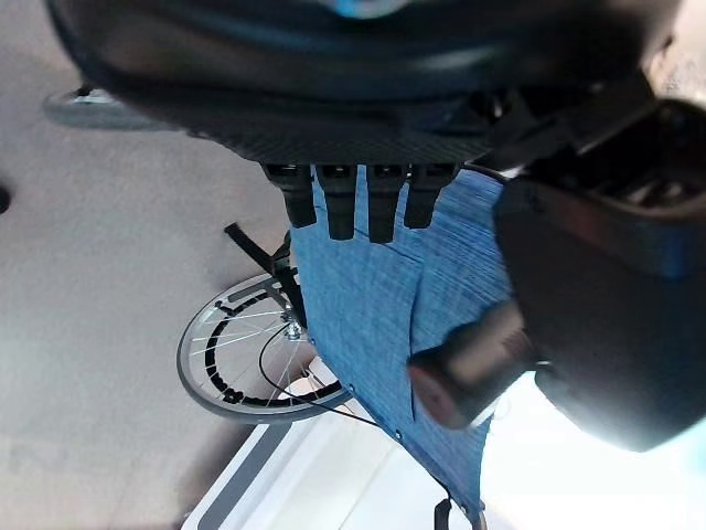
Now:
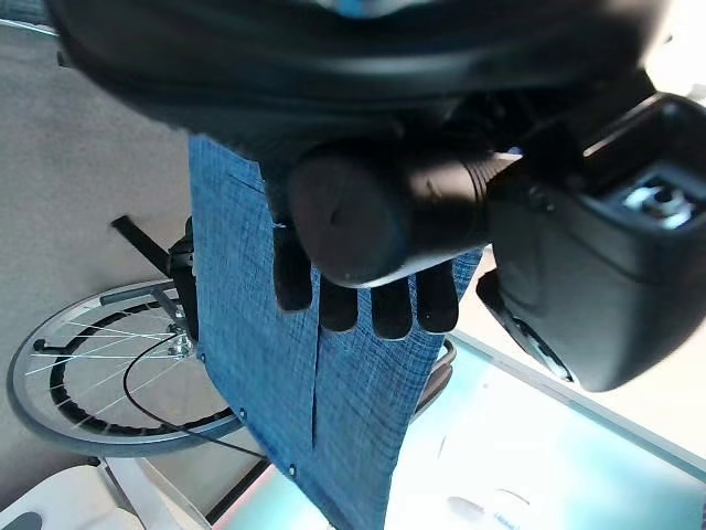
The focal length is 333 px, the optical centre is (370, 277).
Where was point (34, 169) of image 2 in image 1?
[165, 199]
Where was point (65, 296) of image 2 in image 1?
[201, 294]
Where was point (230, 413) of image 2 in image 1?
[340, 387]
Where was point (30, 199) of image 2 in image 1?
[166, 223]
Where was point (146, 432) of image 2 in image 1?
[280, 404]
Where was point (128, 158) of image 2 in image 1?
[229, 175]
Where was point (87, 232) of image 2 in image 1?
[209, 242]
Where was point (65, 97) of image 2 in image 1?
[177, 135]
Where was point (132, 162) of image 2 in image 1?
[233, 178]
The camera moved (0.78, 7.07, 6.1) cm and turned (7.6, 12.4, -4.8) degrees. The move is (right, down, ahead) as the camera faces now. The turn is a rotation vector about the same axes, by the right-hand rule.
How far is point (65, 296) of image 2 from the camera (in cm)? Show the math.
Same point in image 1: (201, 294)
Lens distortion: small
With the camera's turn undone = (201, 294) rotated by (-7.6, -12.4, 4.8) degrees = (91, 325)
Shift in y = 325 − 296 = 29 px
Pixels from centre = 325 − 277 = 48 px
Depth = (focal length × move down − pixels from centre × move ahead) ÷ shift = (333 × 7.07 − 48 × 6.1) ÷ 29 = (2354.31 − 292.8) ÷ 29 = 2061.51 ÷ 29 = 71.1 cm
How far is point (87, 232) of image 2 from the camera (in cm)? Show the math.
Same point in image 1: (209, 242)
Lens distortion: small
With the camera's turn undone = (209, 242) rotated by (-7.6, -12.4, 4.8) degrees = (112, 266)
Shift in y = 266 − 232 = 34 px
Pixels from centre = 266 − 277 = -11 px
Depth = (focal length × move down − pixels from centre × move ahead) ÷ shift = (333 × 7.07 − (-11) × 6.1) ÷ 34 = (2354.31 − (-67.1)) ÷ 34 = 2421.41 ÷ 34 = 71.2 cm
